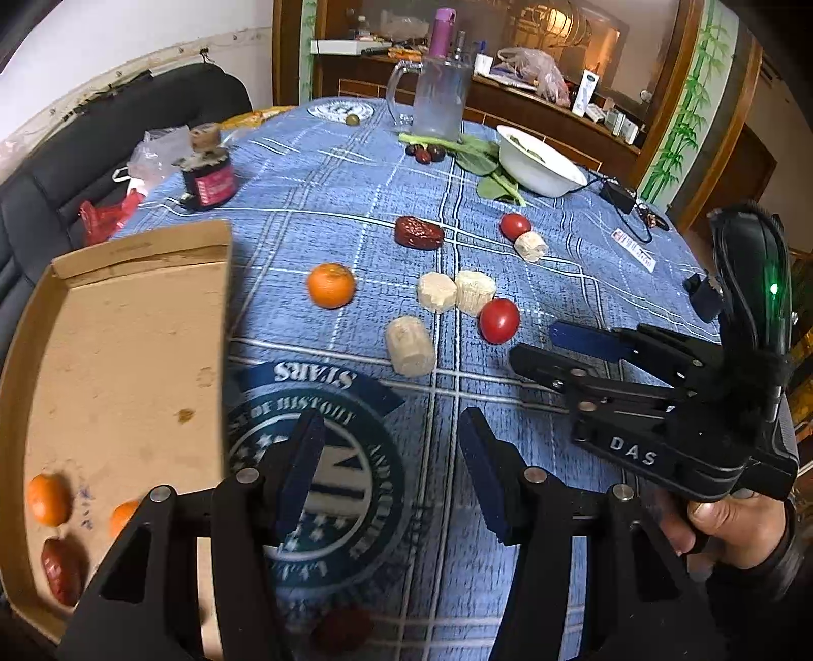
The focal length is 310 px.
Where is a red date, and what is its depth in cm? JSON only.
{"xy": [413, 233], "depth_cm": 25.3}
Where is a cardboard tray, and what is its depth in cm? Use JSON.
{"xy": [139, 412], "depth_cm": 14.4}
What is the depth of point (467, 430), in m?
0.108
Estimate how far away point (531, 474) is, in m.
0.074
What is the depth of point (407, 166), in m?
0.365
